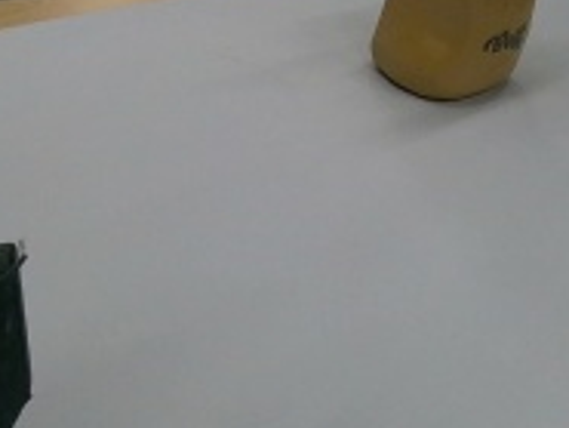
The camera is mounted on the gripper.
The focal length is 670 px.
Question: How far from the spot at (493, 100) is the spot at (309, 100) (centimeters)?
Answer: About 10.2 cm.

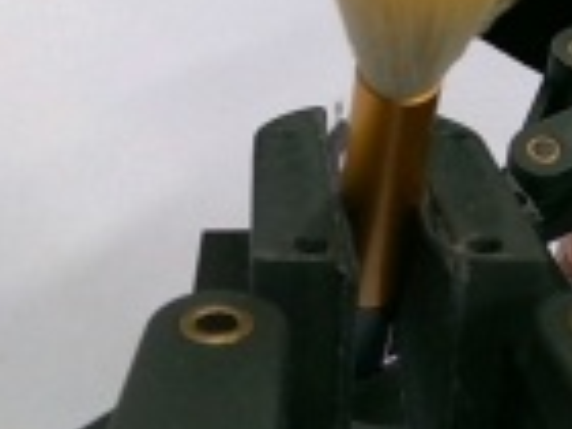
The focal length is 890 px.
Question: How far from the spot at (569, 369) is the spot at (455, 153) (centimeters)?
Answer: About 3.6 cm.

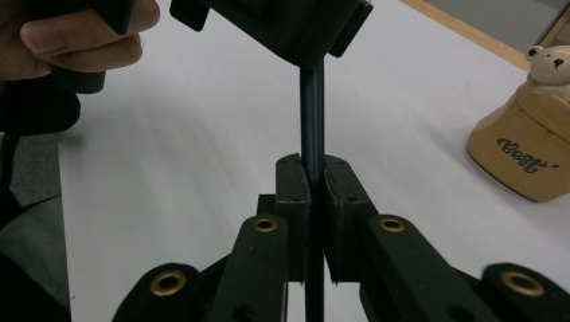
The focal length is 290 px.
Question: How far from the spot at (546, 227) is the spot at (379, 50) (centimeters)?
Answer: About 25.6 cm.

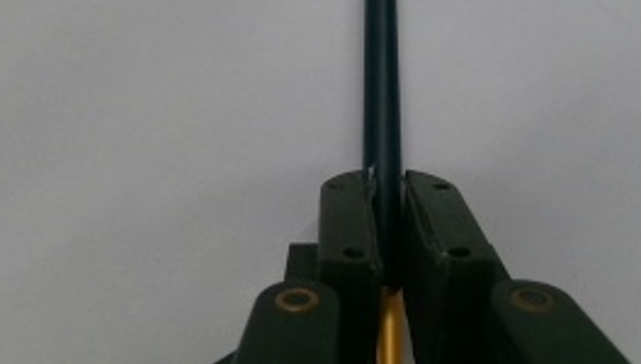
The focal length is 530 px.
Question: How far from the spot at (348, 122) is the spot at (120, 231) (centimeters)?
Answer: About 5.4 cm.

